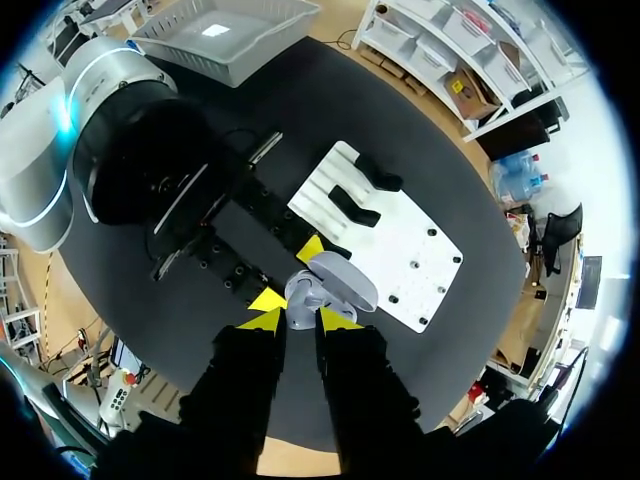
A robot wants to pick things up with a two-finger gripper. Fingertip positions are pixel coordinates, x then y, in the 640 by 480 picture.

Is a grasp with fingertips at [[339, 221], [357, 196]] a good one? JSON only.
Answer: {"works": true}

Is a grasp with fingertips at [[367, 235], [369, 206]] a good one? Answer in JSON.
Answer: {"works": true}

